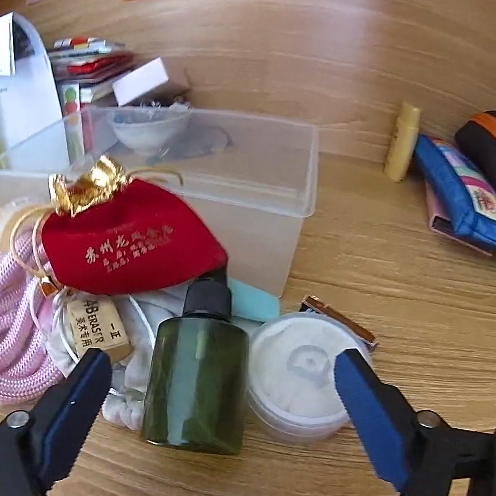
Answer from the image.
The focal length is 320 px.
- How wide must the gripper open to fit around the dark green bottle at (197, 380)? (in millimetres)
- Approximately 39 millimetres.
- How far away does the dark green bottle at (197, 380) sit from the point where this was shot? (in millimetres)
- 113 millimetres, roughly.
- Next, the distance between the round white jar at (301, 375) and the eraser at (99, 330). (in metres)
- Looks like 0.095 metres.
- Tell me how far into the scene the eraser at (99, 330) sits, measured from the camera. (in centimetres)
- It's 13.6 centimetres away.
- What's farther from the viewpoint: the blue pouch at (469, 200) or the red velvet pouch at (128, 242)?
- The blue pouch is farther.
